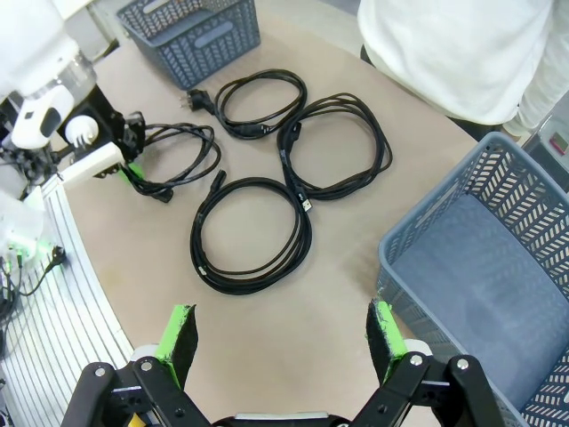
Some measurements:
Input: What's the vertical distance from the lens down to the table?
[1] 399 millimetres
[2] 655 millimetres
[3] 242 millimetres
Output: 1
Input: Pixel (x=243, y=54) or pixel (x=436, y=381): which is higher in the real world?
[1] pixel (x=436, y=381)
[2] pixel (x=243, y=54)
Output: 1
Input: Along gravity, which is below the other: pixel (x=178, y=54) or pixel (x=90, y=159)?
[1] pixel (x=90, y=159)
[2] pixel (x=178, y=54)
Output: 2
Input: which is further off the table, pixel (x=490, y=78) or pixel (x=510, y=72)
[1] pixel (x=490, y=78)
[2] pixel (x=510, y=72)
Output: 2
